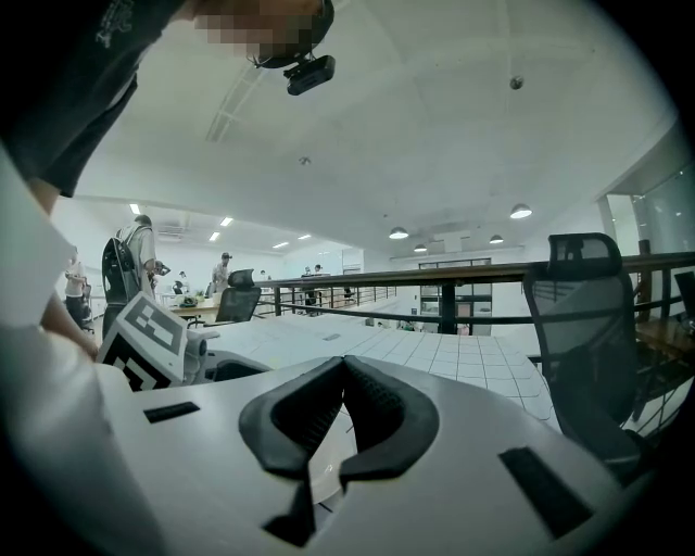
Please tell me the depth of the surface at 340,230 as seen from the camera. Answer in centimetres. 448.1 cm or so.
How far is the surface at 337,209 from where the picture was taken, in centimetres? Roughly 421.4 cm.
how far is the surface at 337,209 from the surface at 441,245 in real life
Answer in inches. ~171.2 in
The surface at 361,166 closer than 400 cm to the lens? Yes.
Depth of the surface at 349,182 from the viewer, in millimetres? Approximately 3681 mm.
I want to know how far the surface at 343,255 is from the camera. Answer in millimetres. I'd say 5427 mm.
